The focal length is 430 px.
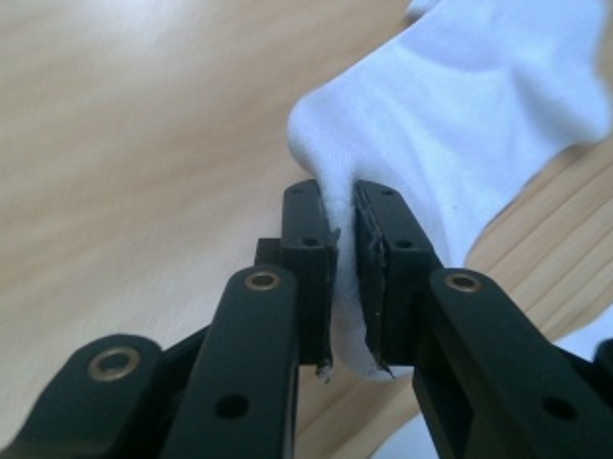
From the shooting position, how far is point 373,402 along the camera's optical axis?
0.471 feet

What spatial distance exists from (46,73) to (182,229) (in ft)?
0.318

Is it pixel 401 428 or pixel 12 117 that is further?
pixel 12 117

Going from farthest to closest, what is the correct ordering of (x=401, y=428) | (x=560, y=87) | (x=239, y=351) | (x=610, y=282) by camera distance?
(x=560, y=87) → (x=610, y=282) → (x=401, y=428) → (x=239, y=351)

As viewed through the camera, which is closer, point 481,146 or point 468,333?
point 468,333

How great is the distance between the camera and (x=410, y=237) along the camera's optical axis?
0.293 ft

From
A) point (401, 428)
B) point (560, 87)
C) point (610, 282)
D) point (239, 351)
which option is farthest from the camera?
point (560, 87)

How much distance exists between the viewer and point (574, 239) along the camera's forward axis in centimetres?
17.3

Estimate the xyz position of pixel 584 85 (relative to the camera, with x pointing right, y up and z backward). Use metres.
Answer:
(0.125, 0.065, -0.190)

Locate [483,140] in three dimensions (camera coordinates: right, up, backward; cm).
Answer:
(7.6, 3.8, -18.1)

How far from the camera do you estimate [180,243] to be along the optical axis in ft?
0.525

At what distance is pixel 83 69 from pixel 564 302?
22.1cm

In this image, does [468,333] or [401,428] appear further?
[401,428]

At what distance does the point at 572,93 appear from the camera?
0.612 ft

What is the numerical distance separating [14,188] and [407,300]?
15.6 centimetres

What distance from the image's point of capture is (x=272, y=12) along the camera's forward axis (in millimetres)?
208

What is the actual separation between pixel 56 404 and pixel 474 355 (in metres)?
0.056

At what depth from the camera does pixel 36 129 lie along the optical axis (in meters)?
0.174

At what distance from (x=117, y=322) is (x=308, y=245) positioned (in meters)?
0.092

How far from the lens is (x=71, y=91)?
18.2 cm

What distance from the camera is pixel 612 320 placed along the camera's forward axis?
0.159 m

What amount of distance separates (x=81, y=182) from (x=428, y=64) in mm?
153

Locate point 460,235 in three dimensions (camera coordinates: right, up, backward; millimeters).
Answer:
(59, -2, -165)
